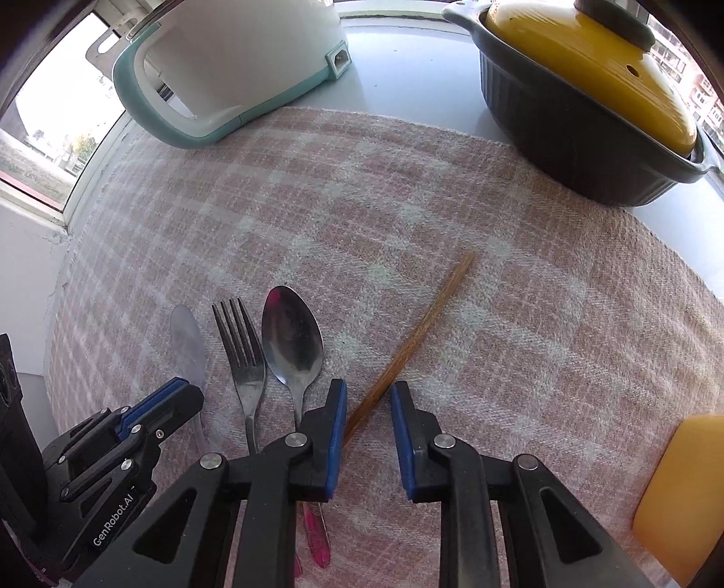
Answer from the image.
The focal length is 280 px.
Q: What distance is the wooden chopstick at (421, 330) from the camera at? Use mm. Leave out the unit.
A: 127
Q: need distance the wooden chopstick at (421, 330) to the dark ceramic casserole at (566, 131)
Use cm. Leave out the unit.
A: 12.2
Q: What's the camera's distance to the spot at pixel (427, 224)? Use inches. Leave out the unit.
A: 5.4
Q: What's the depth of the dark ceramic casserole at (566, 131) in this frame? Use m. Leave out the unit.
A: 0.082
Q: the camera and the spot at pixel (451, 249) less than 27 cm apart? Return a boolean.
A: true
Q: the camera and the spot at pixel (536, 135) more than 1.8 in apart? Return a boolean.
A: true
